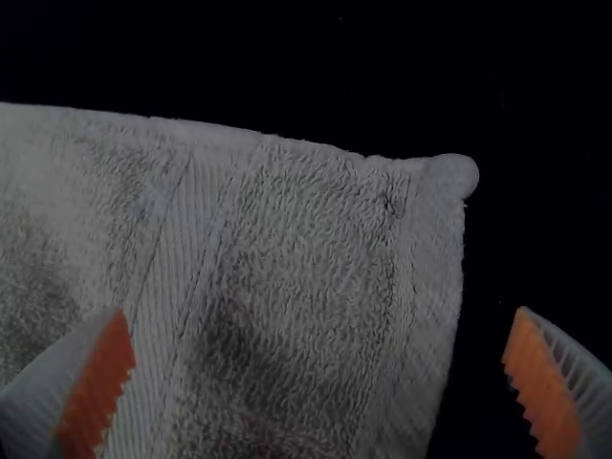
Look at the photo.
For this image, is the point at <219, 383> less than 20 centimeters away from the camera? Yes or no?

Yes.

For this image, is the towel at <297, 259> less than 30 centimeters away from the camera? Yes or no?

Yes.

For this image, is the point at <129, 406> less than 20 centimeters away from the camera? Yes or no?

Yes.

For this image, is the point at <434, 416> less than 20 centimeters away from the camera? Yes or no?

Yes.

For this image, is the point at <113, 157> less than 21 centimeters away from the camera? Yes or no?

Yes.

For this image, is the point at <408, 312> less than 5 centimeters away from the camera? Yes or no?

No.

